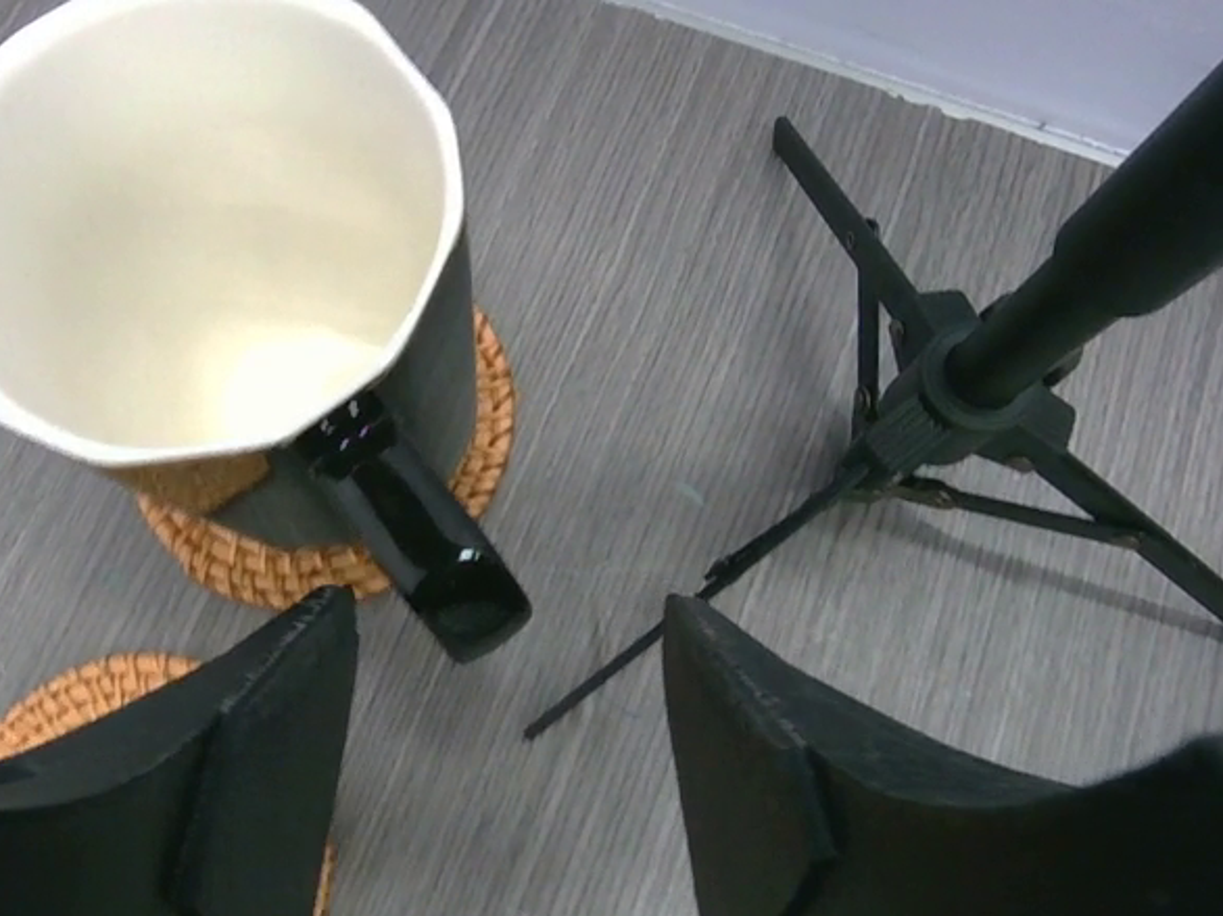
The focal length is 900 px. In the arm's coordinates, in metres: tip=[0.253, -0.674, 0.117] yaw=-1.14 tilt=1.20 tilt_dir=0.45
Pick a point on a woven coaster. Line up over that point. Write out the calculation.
Woven coaster: at (94, 687)
Where the gripper would land: (506, 614)
Gap right in the picture ≈ -0.108 m
Gap up in the picture ≈ -0.002 m
Picture right, in the arm's axes = (cos(yaw), sin(yaw)) = (cos(-1.14), sin(-1.14)) = (0.418, -0.909)
Picture up, in the arm's axes = (-sin(yaw), cos(yaw)) = (0.909, 0.418)
Move = gap right · picture right + gap up · picture up = -0.108 · (0.418, -0.909) + (-0.002) · (0.909, 0.418) = (-0.047, 0.097) m
Target = tip + move = (0.253, -0.674) + (-0.047, 0.097) = (0.206, -0.577) m
Distance to move = √((-0.047)² + 0.097²) = 0.108 m
Lined up before the move (within 0.02 m)? 0.108 ≥ 0.02, so no
